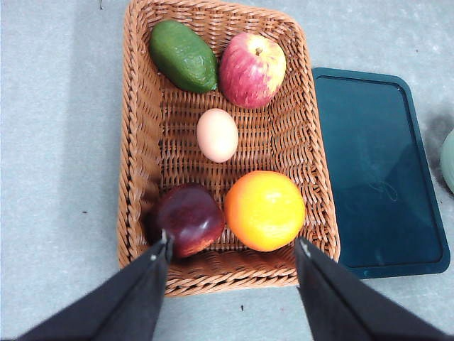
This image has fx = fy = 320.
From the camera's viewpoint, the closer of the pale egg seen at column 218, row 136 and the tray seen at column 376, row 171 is the pale egg.
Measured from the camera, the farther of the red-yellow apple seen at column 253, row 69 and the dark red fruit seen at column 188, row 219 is the red-yellow apple.
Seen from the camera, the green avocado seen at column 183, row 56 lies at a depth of 12.9 in.
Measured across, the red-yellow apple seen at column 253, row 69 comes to 2.7 in.
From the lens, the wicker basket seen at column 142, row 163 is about 11.7 in away.
